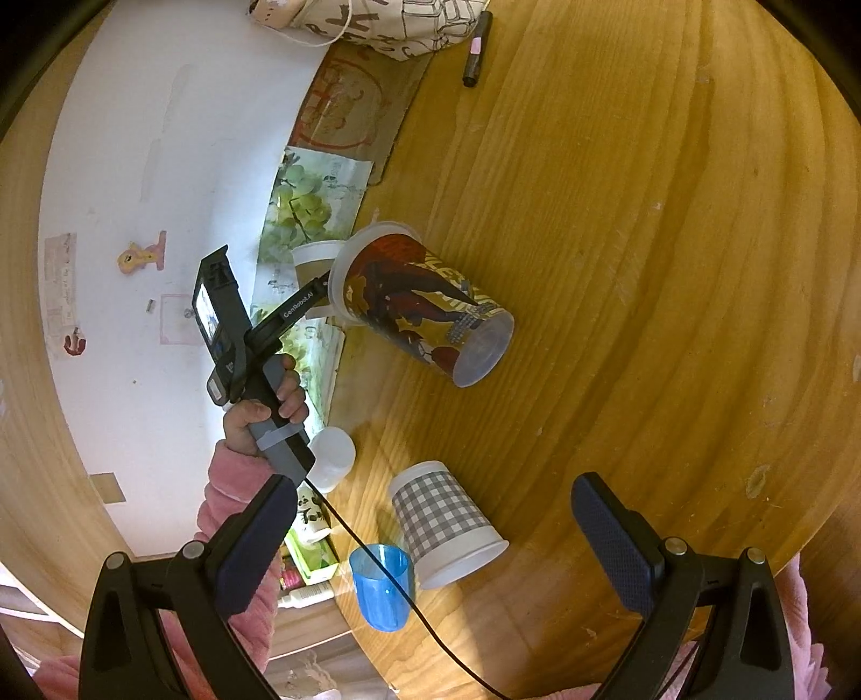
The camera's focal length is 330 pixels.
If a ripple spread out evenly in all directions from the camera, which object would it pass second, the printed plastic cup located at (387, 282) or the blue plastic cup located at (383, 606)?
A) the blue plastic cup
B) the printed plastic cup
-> A
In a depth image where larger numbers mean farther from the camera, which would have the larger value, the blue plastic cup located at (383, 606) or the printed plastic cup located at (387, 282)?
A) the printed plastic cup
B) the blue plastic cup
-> B
